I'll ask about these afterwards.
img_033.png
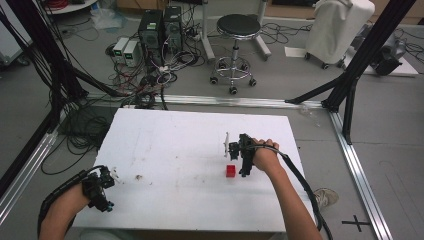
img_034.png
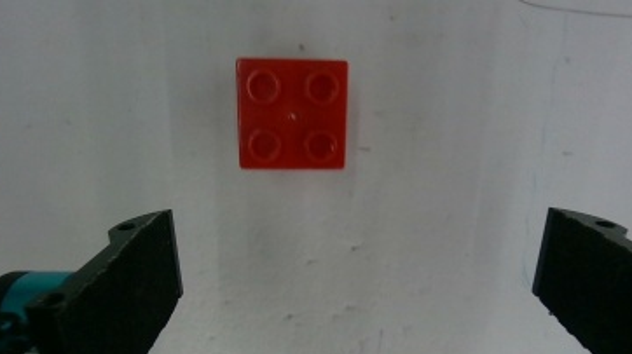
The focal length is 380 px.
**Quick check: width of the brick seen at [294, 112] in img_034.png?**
Approx. 36 mm

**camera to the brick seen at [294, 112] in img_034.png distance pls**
Approx. 127 mm

